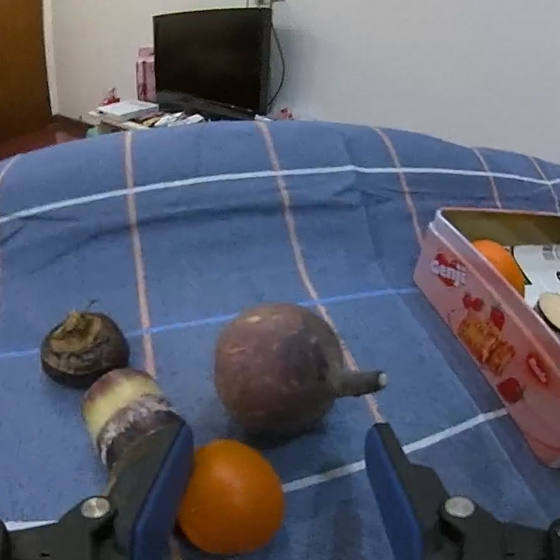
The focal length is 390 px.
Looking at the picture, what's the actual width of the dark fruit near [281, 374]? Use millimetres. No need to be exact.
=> 46
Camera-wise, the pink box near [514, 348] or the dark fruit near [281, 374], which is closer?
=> dark fruit
